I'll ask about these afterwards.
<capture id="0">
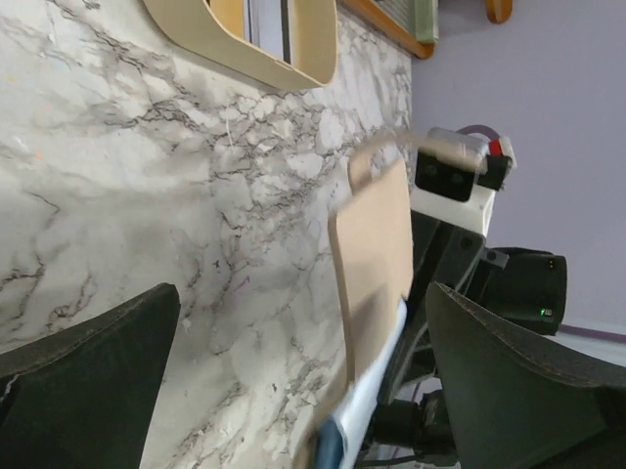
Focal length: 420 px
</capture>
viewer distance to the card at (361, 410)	17.6 cm
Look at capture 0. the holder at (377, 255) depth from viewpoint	17.1 cm
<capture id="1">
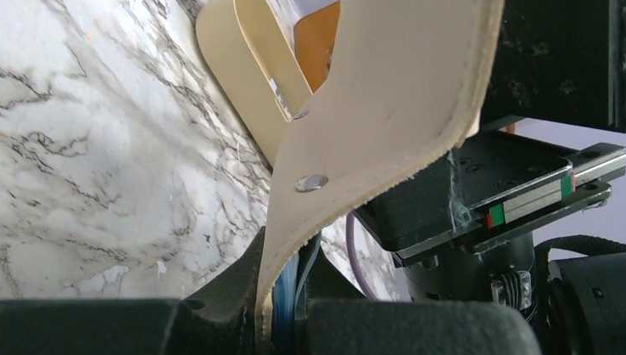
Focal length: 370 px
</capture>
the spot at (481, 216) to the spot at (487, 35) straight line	6.0 cm
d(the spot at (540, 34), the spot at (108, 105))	19.7 cm
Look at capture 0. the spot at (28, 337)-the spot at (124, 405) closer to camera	the spot at (124, 405)
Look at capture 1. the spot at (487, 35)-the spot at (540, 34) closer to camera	the spot at (487, 35)
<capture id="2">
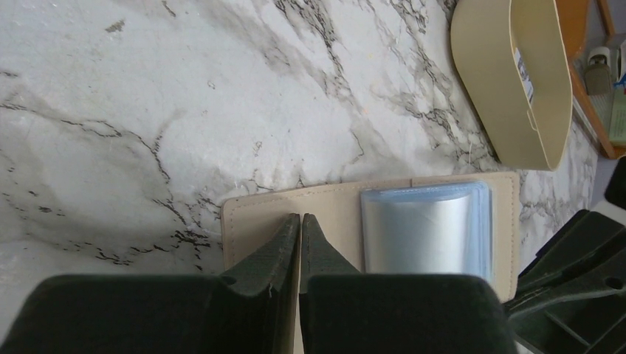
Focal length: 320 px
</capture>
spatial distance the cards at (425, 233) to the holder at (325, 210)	5.1 cm
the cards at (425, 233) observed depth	15.7 cm
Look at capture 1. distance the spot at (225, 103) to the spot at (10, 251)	20.6 cm
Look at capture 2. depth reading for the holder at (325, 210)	16.8 cm
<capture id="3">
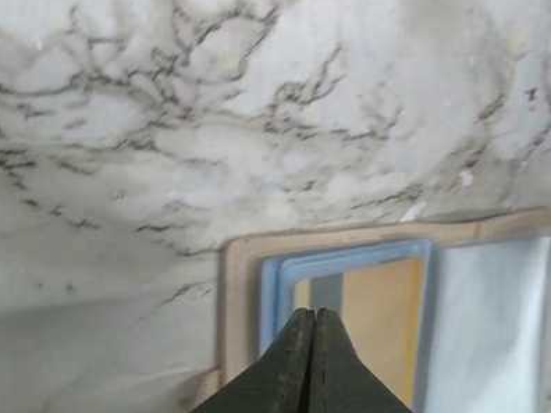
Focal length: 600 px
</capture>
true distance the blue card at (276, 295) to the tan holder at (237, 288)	1.2 cm
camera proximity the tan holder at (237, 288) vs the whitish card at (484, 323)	the tan holder
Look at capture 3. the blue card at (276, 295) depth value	18.5 cm
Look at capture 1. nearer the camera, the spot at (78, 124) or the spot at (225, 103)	the spot at (78, 124)
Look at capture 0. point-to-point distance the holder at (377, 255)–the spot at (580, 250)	72.3 cm
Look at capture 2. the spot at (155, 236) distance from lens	11.5 cm
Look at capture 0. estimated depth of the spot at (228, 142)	30.5 cm
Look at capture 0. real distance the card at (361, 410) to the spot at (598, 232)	73.1 cm
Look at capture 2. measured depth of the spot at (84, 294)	3.2 cm
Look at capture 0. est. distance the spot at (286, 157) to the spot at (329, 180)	9.5 cm
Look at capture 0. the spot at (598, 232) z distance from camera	72.2 cm
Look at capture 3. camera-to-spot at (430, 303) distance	22.0 cm
